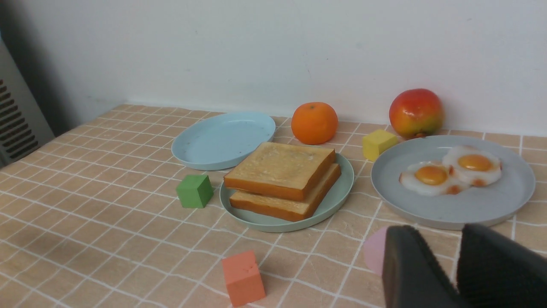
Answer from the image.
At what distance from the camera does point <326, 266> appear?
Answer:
It's roughly 41.4 cm from the lens.
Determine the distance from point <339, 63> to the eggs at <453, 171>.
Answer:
About 27.1 cm, straight-line.
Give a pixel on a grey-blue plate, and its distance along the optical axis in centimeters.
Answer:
<453, 209>, 45.5 cm
